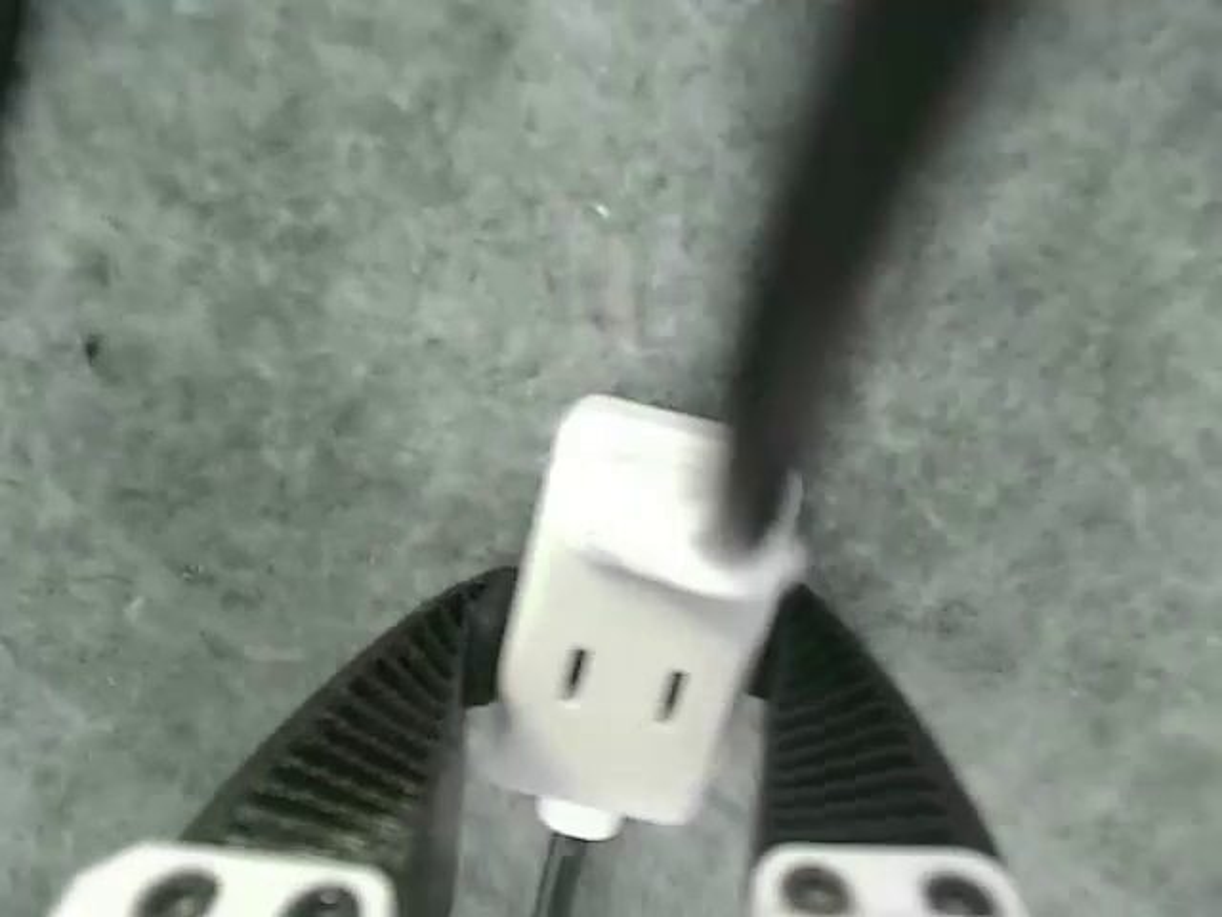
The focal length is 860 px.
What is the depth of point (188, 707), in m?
0.144
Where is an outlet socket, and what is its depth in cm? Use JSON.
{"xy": [640, 633], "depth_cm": 11.2}
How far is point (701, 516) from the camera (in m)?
0.111
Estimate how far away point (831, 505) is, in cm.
13.4
